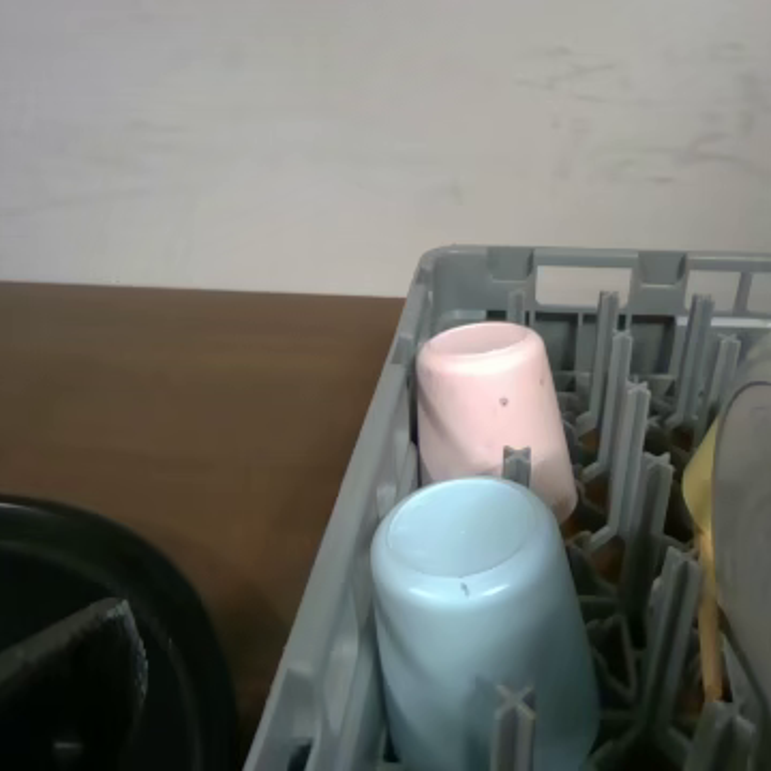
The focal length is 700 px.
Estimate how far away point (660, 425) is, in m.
0.43
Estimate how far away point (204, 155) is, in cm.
58.6
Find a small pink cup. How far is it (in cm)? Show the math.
Position in the image: (487, 392)
Endpoints: (417, 432), (560, 416)
Apparent size = √((560 − 417)² + (432 − 416)²) = 144 px
True size ≈ 6.4 cm
Depth = focal length × true size / apparent size = 700 × 6.4 / 144 = 31.1 cm
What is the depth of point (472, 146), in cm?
56.2
